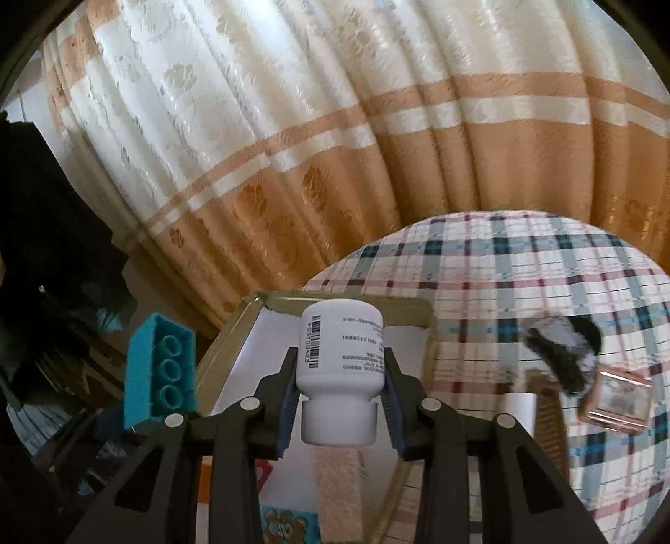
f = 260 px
* **the white pill bottle aperture needed:** 3.4 cm
* **the white pill bottle z-depth:** 9.1 cm
